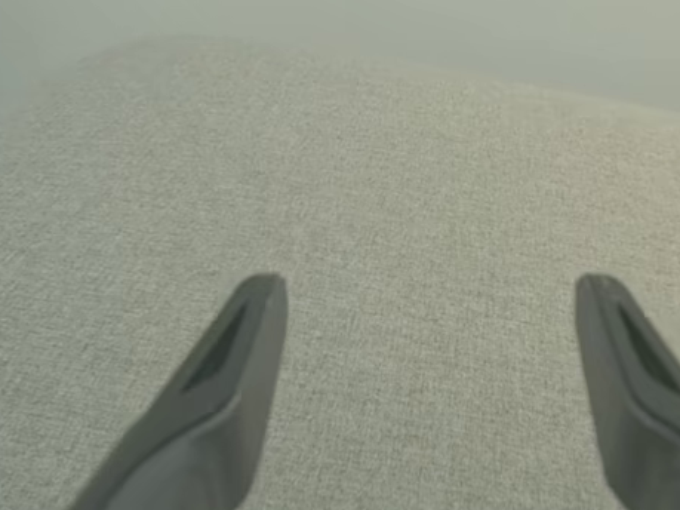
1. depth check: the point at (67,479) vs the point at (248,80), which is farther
The point at (248,80) is the farther one.
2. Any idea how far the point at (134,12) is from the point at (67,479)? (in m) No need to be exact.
They're about 0.74 m apart.
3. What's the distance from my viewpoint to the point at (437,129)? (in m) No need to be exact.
The depth is 0.41 m.
